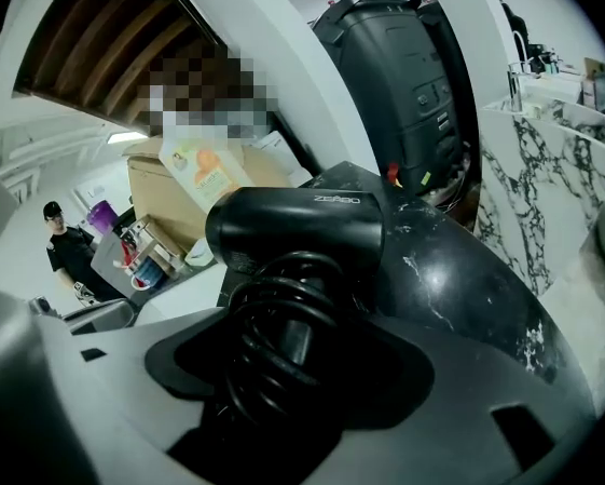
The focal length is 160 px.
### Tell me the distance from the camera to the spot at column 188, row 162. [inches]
7.8in

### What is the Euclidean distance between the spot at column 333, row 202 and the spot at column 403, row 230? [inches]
3.4in

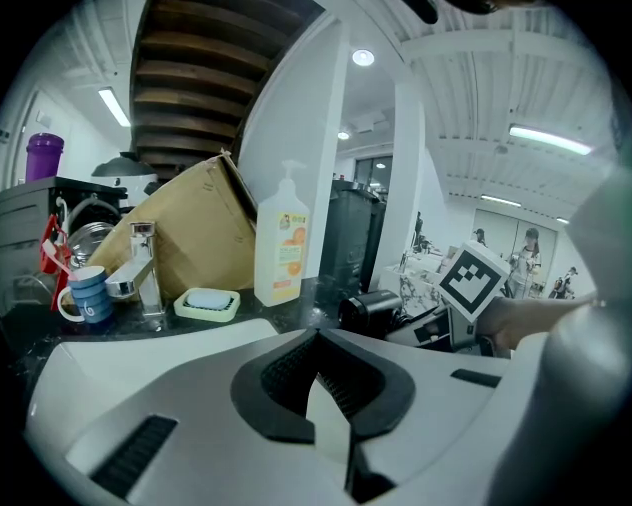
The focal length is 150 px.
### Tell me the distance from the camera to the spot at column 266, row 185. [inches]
44.5in

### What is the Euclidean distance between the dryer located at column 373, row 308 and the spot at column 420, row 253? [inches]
99.5in

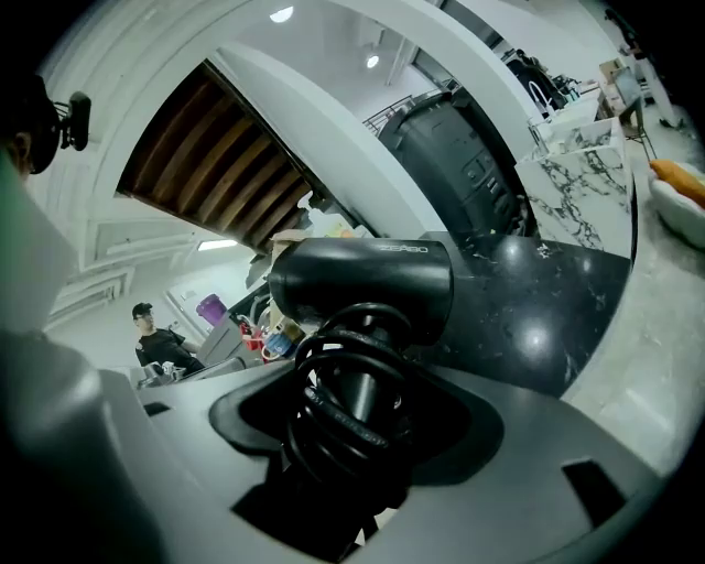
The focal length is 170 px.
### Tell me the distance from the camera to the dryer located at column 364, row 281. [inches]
4.2in

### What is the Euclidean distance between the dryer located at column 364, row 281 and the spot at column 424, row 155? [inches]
36.1in

